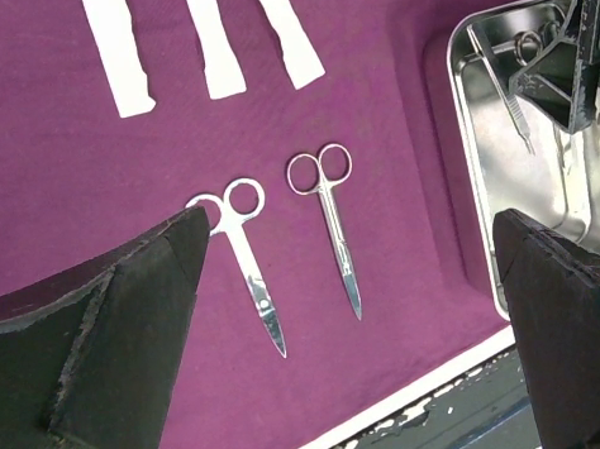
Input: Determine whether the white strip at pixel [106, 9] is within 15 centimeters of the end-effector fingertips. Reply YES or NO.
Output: NO.
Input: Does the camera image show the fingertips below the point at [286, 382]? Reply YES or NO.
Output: NO.
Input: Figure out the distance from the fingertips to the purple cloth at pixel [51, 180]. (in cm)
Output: About 21.8 centimeters.
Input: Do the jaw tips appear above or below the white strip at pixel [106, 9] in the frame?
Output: Below.
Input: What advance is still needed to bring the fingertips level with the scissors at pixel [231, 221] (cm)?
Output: About 9.7 centimeters.
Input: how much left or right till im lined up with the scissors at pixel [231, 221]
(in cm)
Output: 8.0 centimeters left.
